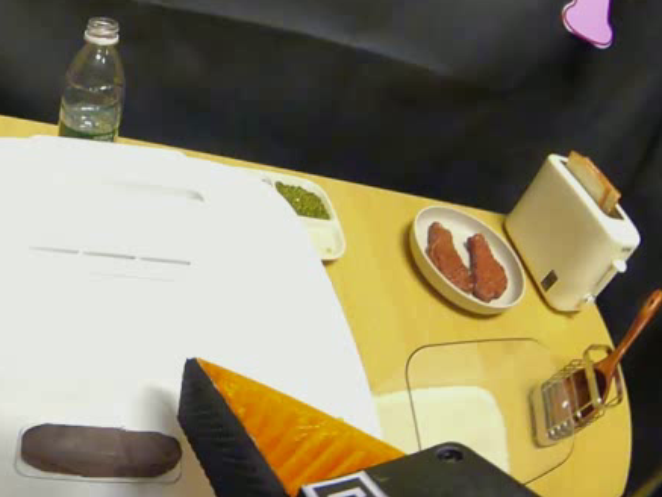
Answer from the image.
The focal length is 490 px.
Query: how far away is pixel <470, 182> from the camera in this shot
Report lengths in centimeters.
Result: 90.7 cm from the camera.
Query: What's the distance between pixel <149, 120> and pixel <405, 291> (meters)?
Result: approx 0.422 m
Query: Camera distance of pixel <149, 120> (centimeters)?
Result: It's roughly 60.6 cm from the lens.
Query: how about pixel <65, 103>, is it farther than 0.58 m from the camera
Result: no
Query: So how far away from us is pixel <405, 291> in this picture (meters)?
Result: About 0.548 m from the camera.
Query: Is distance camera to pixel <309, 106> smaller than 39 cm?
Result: no
